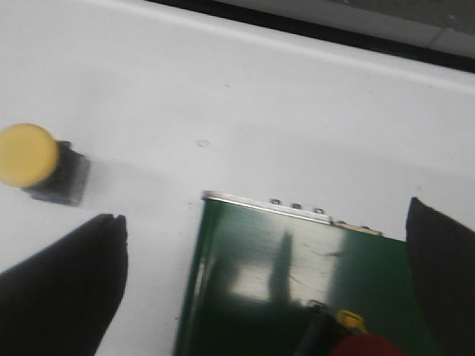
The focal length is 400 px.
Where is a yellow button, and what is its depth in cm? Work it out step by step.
Position in the image: (28, 148)
Edges: (29, 124), (29, 185)
Span in the image = 185 - 124 = 61 px
Real span ≈ 3.7 cm
Distance from the camera = focal length · real span / span in the image = 400 · 3.7 / 61 = 24.3 cm
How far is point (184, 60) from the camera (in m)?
0.347
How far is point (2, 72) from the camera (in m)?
0.326
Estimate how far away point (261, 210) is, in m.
0.247
